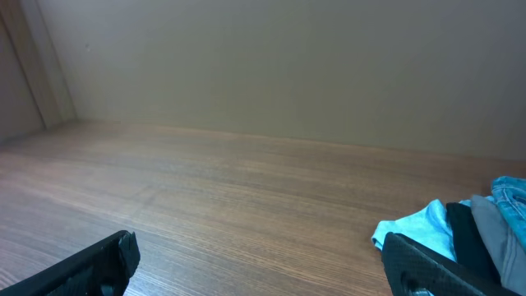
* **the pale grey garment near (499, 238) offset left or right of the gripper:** right: 26 cm
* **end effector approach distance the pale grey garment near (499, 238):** 15 cm
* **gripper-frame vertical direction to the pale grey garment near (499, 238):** down
